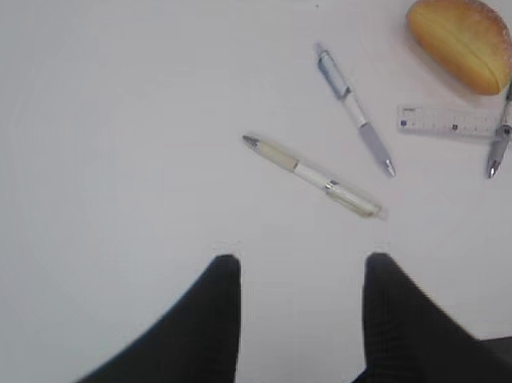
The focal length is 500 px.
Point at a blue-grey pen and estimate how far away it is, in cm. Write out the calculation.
Location: (339, 85)
Edge pixels: (315, 48), (395, 173)
Span in pixels = √((395 − 315)² + (173 − 48)²) = 148 px
Real span ≈ 14.6 cm
Depth = focal length × real span / span in pixels = 500 × 14.6 / 148 = 49.3 cm
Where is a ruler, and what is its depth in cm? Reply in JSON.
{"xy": [429, 120], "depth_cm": 48.5}
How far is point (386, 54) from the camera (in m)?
0.50
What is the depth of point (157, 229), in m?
0.42
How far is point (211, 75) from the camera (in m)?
0.47
